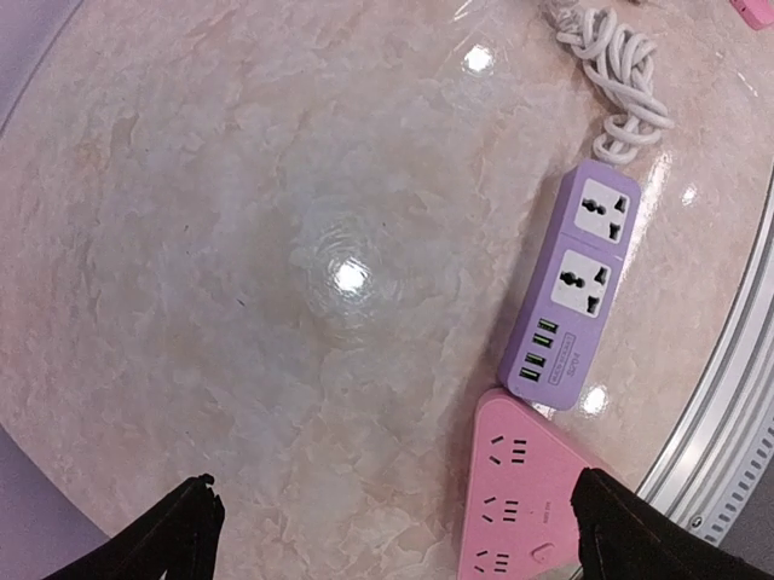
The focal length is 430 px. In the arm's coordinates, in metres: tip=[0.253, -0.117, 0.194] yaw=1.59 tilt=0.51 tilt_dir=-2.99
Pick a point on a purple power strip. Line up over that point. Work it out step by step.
Purple power strip: pixel (565, 308)
Where the gripper would land: (413, 381)
Gap right in the image ≈ 0.095 m
Gap up in the image ≈ 0.046 m
Image right, in the arm's axes = (cos(yaw), sin(yaw)) = (cos(1.59), sin(1.59)) = (-0.019, 1.000)
Image up, in the arm's axes = (-sin(yaw), cos(yaw)) = (-1.000, -0.019)
Move = gap right × image right + gap up × image up = 0.095 × (-0.019, 1.000) + 0.046 × (-1.000, -0.019) = (-0.048, 0.094) m
New position = tip + move = (0.253, -0.117) + (-0.048, 0.094) = (0.205, -0.023) m
Distance to move = √((-0.048)² + 0.094²) = 0.106 m
Lined up already (within 0.02 m)? 0.106 ≥ 0.02, so no
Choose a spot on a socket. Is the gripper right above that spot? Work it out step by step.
Socket: pixel (520, 532)
Where the gripper would land: (413, 381)
Gap right in the image ≈ 0.070 m
Gap up in the image ≈ -0.099 m
Image right, in the arm's axes = (cos(yaw), sin(yaw)) = (cos(1.59), sin(1.59)) = (-0.019, 1.000)
Image up, in the arm's axes = (-sin(yaw), cos(yaw)) = (-1.000, -0.019)
Move = gap right × image right + gap up × image up = 0.070 × (-0.019, 1.000) + (-0.099) × (-1.000, -0.019) = (0.098, 0.072) m
New position = tip + move = (0.253, -0.117) + (0.098, 0.072) = (0.351, -0.045) m
Distance to move = √(0.098² + 0.072²) = 0.122 m
Lined up (within 0.02 m)? 0.122 ≥ 0.02, so no
